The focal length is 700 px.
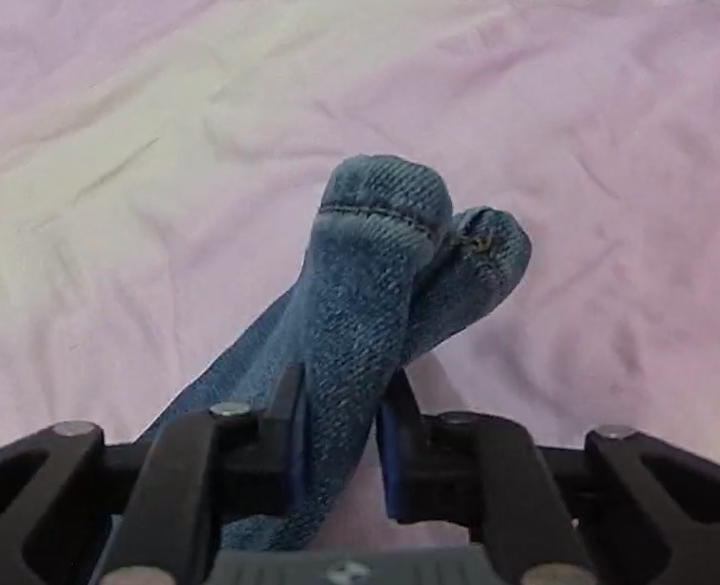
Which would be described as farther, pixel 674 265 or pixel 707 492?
pixel 674 265

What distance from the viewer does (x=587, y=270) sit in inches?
11.16

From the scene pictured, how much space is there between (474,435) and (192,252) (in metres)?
0.297

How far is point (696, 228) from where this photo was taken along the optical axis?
270mm

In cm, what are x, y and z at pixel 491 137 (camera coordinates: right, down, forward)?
(6.4, -7.4, 33.6)

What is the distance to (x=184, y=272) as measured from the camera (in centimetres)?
36.6

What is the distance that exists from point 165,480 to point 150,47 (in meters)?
0.497

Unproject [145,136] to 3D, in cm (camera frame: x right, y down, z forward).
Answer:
(-14.2, -10.1, 44.9)

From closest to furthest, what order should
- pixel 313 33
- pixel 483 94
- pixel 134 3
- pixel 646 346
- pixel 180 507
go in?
pixel 180 507
pixel 646 346
pixel 483 94
pixel 313 33
pixel 134 3

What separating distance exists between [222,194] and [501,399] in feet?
0.653

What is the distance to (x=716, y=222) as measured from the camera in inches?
10.52

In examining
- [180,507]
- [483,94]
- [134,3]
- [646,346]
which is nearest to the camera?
[180,507]

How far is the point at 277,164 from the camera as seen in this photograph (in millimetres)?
381

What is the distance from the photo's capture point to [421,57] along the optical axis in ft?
1.229

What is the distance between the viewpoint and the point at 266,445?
98 millimetres

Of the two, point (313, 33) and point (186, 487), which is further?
point (313, 33)

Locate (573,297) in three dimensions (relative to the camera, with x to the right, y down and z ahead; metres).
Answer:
(0.086, 0.003, 0.280)

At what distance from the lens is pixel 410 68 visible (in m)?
0.375

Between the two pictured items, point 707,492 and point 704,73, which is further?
point 704,73

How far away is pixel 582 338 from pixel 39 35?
1.735 feet

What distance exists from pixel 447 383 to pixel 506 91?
16.0 cm

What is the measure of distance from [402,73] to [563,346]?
18.2 centimetres

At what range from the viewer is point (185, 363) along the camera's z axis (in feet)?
1.091
